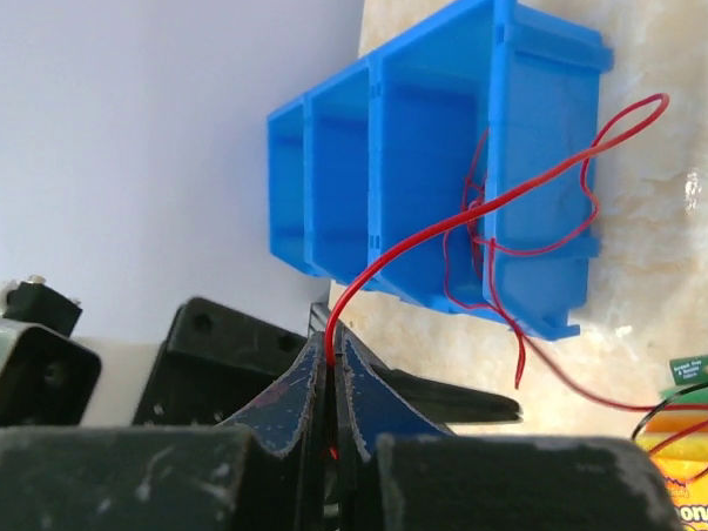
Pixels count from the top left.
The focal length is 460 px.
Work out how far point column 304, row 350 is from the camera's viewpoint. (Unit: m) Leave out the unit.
0.119

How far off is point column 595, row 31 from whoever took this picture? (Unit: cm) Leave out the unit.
34.2

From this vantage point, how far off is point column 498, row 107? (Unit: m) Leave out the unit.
0.291

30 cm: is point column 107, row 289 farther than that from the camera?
Yes

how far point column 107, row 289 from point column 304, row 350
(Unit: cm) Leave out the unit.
64.0

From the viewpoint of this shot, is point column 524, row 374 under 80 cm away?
Yes

